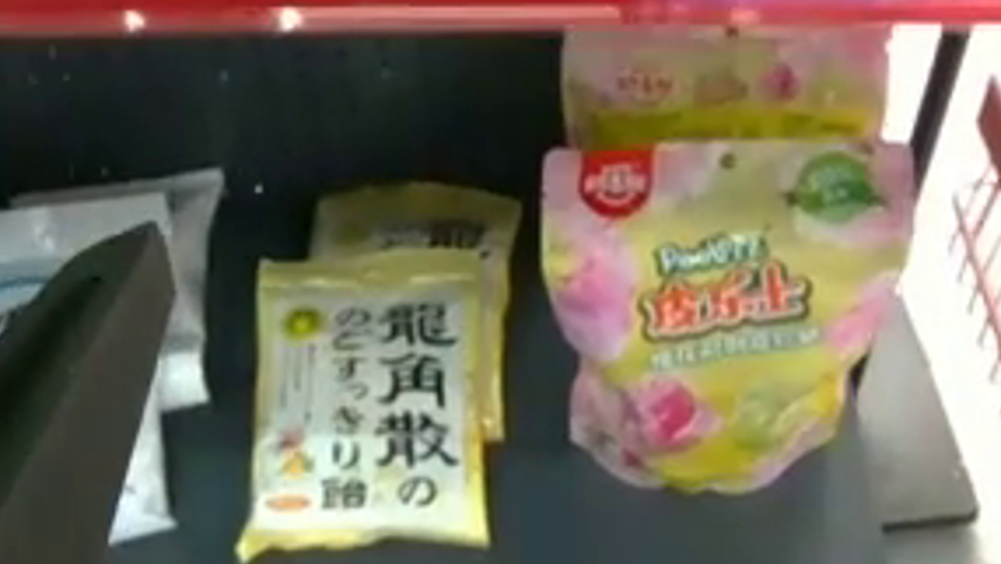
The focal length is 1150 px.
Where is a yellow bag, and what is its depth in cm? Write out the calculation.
Location: (369, 320)
Endpoints: (256, 408), (470, 402)
Span in the image = sqrt((470 - 256)^2 + (408 - 402)^2) = 214 px
Real span: about 12.0 cm
Depth = focal length * real span / span in the image = 1150 * 12.0 / 214 = 64.5 cm
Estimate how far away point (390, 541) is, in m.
0.615
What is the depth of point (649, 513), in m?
0.632
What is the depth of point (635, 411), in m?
0.594
